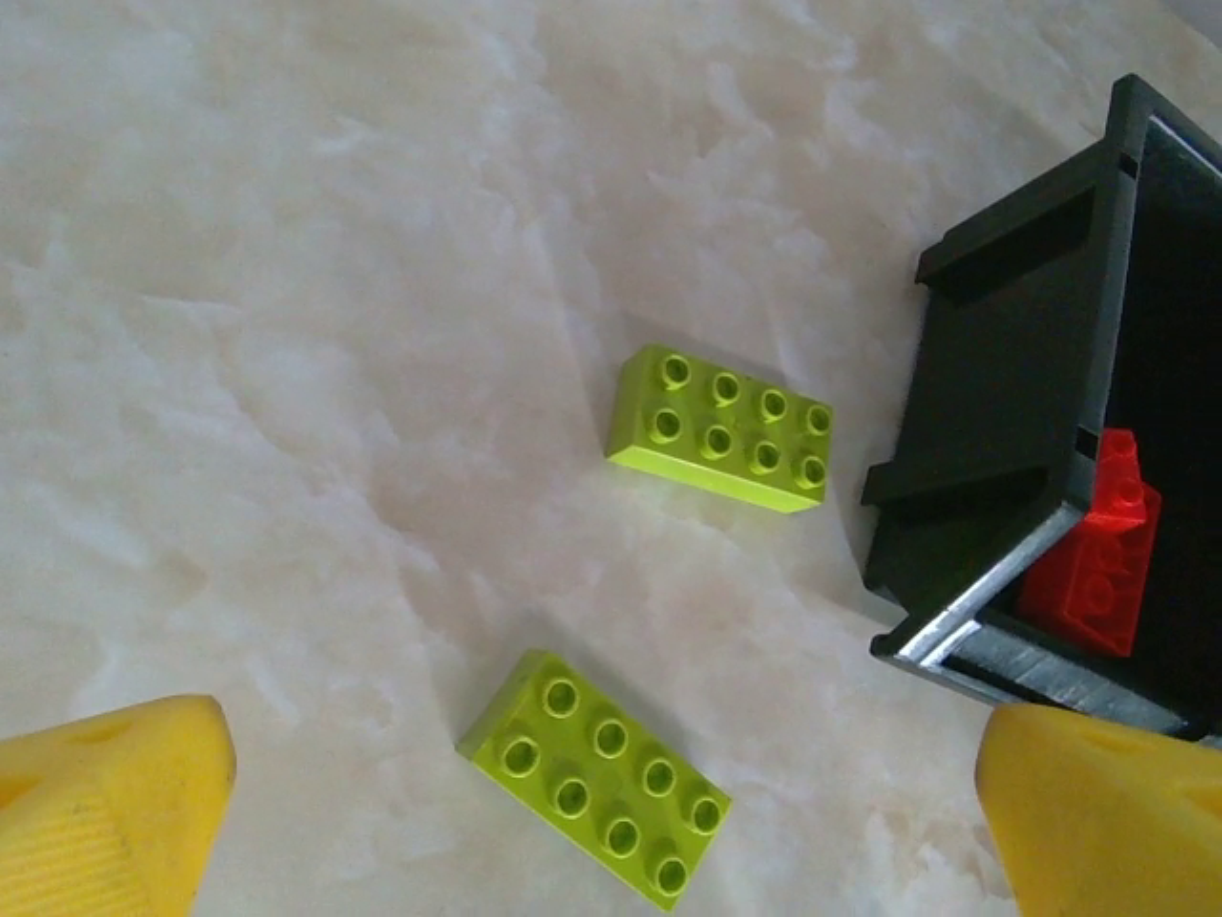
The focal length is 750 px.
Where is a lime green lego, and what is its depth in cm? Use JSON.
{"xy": [701, 425], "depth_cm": 21.1}
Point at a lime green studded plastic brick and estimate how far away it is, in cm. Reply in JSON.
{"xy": [575, 759], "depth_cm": 17.9}
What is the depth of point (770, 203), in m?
0.263
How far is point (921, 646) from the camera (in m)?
0.203
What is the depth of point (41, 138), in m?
0.182
